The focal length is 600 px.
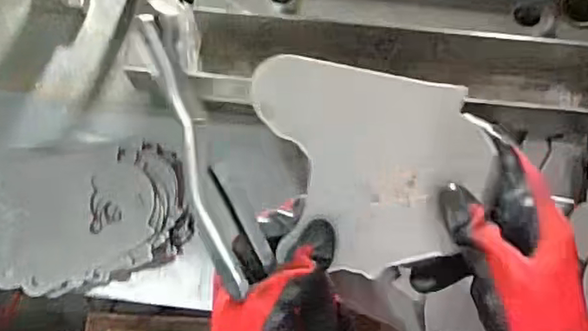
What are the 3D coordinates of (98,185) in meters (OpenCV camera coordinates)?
(-0.184, 0.019, 0.563)

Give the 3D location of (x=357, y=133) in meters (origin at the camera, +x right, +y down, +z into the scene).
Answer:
(0.039, -0.019, 0.363)

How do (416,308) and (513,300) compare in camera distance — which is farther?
(416,308)

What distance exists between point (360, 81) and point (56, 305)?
119.3 cm

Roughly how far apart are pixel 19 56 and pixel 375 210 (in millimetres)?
485

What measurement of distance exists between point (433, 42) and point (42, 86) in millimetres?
430

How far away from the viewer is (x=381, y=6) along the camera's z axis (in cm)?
46.1

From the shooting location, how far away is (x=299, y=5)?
0.452m

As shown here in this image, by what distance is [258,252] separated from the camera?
0.356 m

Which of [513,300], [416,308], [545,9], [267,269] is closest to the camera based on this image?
[513,300]

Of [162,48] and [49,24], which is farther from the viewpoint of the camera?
[49,24]

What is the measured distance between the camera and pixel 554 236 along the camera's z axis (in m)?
0.329

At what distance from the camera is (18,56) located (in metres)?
0.661

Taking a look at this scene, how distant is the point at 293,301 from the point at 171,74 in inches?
5.68

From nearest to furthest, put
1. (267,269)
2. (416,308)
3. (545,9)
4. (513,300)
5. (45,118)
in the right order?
(513,300)
(267,269)
(545,9)
(416,308)
(45,118)

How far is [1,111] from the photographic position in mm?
637

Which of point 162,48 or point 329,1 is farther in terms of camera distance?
point 329,1

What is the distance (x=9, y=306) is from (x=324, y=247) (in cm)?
118.4

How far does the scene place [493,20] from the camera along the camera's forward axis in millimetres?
456

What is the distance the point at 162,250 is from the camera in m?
0.554

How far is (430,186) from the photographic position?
0.359 m

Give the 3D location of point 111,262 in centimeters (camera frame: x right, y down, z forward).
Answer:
(-16.7, 8.9, 54.8)

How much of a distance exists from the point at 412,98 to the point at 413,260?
9.7 cm
